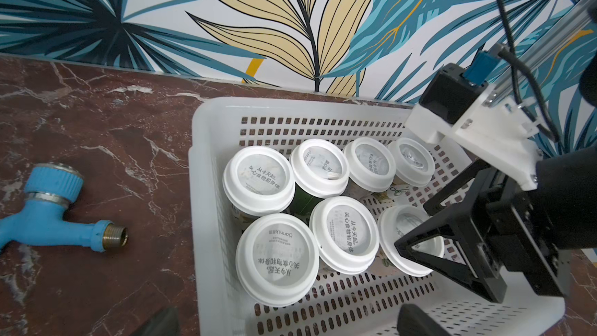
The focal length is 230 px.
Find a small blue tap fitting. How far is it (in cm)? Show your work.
Pixel: (43, 214)
Endpoints: (44, 163), (47, 245)
Apparent size = sqrt((47 - 44)^2 + (245 - 163)^2) = 82 px
Real size ≈ 7.1 cm
Distance = focal length * real size / apparent size = 230 * 7.1 / 82 = 19.9 cm
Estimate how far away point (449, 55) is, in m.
0.534
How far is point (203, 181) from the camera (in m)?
0.180
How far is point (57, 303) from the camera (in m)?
0.198
